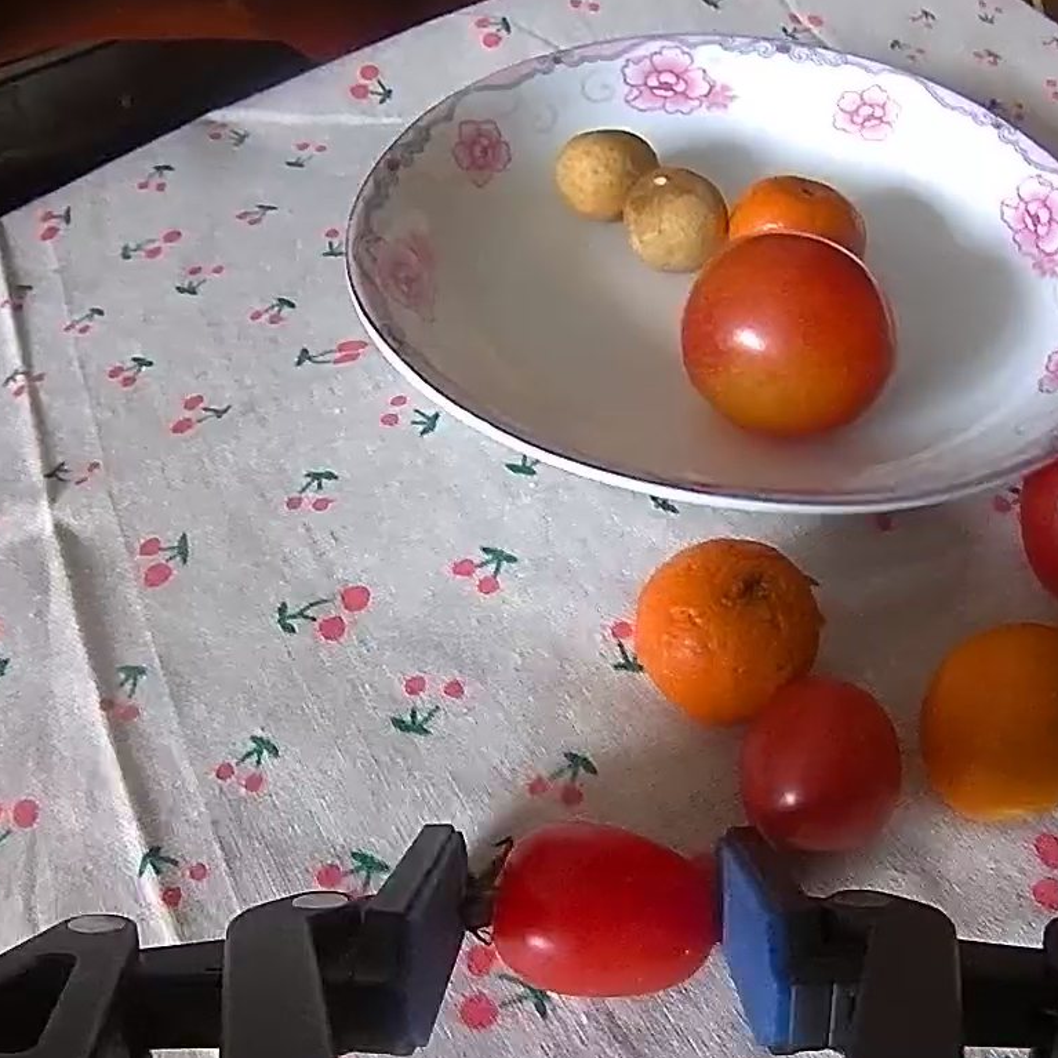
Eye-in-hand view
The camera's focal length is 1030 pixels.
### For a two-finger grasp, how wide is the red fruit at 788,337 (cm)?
I'd estimate 4.3 cm.

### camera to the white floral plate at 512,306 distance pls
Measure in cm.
Its depth is about 23.8 cm.

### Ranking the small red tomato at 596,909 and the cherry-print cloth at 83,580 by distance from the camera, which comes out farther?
That would be the cherry-print cloth.

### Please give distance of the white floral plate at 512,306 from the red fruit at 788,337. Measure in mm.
Estimated: 78 mm.

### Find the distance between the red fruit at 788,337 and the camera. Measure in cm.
I'd say 18.9 cm.

